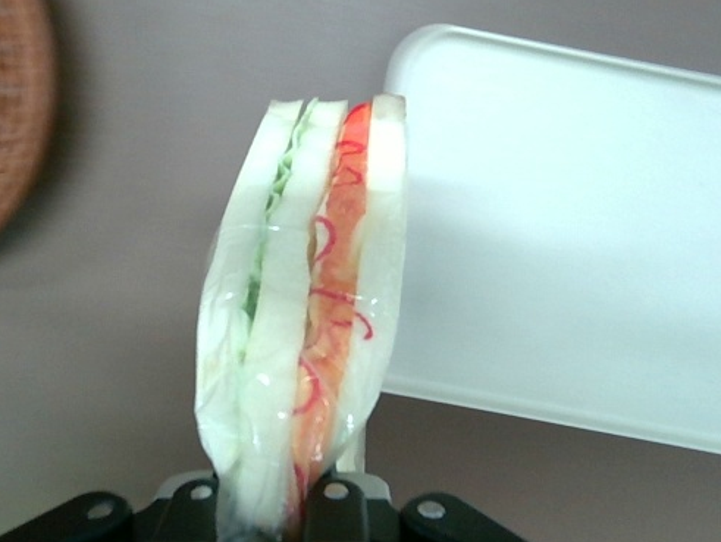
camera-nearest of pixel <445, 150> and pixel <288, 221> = Pixel <288, 221>
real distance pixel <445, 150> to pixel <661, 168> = 14.7 cm
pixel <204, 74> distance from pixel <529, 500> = 41.6 cm
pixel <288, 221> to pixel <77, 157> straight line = 31.9 cm
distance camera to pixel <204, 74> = 38.0 cm
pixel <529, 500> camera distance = 47.8 cm
